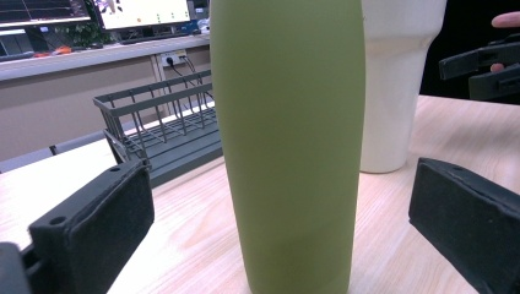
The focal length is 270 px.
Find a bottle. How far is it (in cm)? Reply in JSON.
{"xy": [288, 141], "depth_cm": 10.1}
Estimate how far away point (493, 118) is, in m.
0.398
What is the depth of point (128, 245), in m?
0.076
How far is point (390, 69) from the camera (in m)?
0.242
